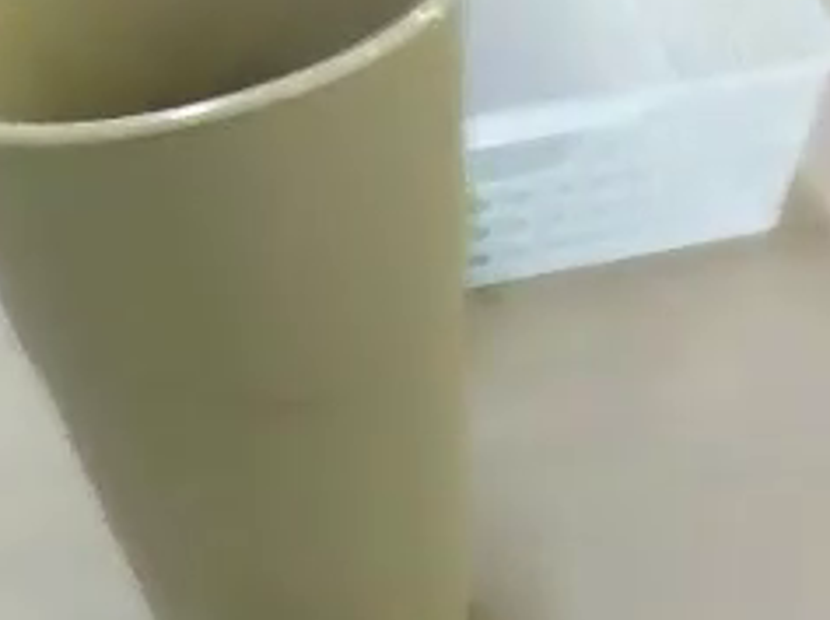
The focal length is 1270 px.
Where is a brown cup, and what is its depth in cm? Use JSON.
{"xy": [246, 369], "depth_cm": 18.0}
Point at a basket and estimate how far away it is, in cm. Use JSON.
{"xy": [667, 29], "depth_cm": 42.6}
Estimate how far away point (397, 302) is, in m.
0.18
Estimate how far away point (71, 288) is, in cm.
17.2
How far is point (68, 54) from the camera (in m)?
0.21
